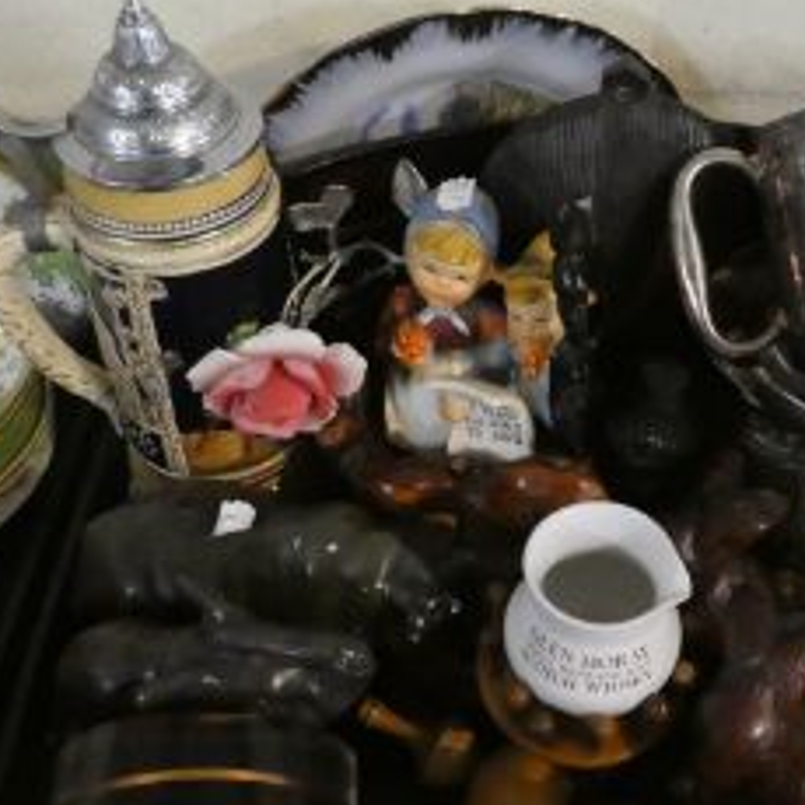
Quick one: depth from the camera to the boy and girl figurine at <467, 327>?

97.0 centimetres

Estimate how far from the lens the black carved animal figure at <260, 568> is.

94.1 centimetres

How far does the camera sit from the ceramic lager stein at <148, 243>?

92.4 centimetres

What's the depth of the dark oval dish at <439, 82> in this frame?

106.7 centimetres

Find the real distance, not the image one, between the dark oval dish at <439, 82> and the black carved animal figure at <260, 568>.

28.2 centimetres

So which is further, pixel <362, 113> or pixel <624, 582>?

pixel <362, 113>

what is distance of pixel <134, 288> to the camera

93.8 centimetres

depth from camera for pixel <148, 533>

95.4 centimetres

